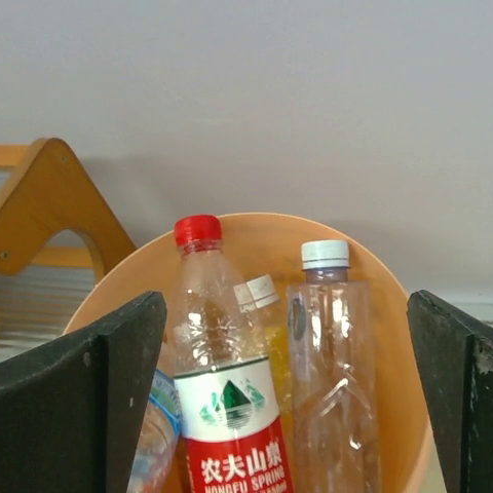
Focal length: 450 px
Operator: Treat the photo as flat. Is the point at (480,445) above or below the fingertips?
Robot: below
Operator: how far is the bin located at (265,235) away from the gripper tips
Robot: 16.8 cm
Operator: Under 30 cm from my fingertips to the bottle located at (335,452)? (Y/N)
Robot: Y
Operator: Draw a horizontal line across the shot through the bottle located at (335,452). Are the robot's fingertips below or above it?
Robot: above
